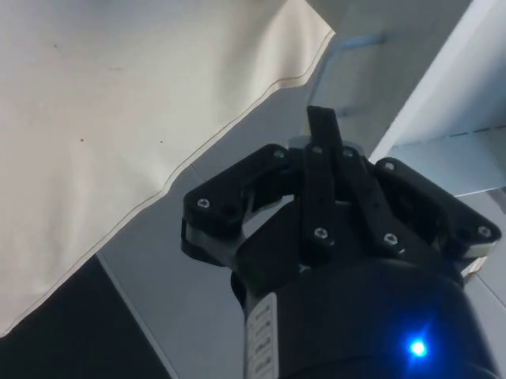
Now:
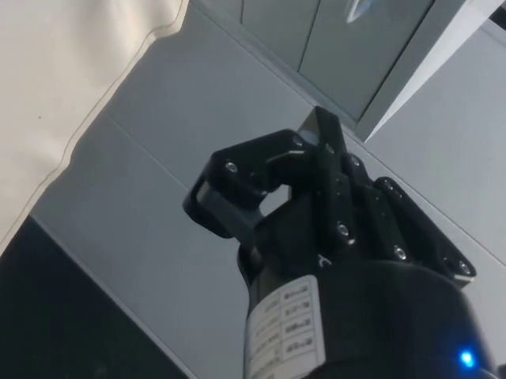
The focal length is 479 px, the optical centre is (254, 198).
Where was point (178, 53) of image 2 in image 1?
[264, 110]
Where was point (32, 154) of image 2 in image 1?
[141, 176]
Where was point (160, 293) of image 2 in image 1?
[199, 343]
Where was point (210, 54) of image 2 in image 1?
[296, 116]
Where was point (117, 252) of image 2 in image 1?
[164, 292]
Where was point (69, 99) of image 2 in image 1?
[190, 130]
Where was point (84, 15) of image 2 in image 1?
[233, 53]
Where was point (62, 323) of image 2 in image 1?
[99, 354]
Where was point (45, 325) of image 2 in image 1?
[84, 353]
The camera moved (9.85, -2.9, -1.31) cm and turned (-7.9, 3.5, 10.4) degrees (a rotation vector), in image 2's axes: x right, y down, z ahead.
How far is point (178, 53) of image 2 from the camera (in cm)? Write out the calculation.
Same point in image 1: (264, 110)
Lens distortion: small
With the camera's turn undone = (264, 110) rotated by (7.9, -3.5, -10.4) degrees = (212, 42)
Parallax in x = 212 - 178 = 34 px
Pixels from centre = 212 - 254 = -42 px
Depth = (focal length × move right - pixels from centre × move ahead) / parallax = (479 × 9.85 - (-42) × (-1.31)) / 34 = (4718.15 - 55.02) / 34 = 4663.13 / 34 = 137.2 cm
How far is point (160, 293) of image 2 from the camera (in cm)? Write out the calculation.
Same point in image 1: (199, 343)
Lens distortion: small
With the camera's turn undone = (199, 343) rotated by (7.9, -3.5, -10.4) degrees = (192, 284)
Parallax in x = 192 - 160 = 32 px
Pixels from centre = 192 - 254 = -62 px
Depth = (focal length × move right - pixels from centre × move ahead) / parallax = (479 × 9.85 - (-62) × (-1.31)) / 32 = (4718.15 - 81.22) / 32 = 4636.93 / 32 = 144.9 cm
